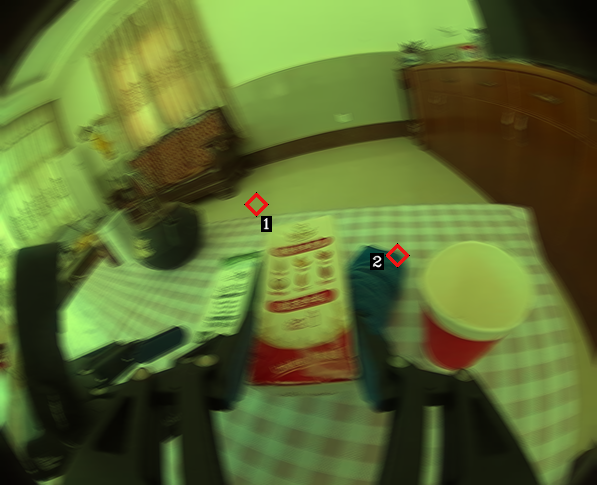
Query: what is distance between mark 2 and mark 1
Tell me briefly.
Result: Best guess: 59.4 inches.
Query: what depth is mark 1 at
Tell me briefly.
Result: Estimated at 63.7 inches.
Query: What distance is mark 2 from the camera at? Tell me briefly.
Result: 8.6 inches, roughly.
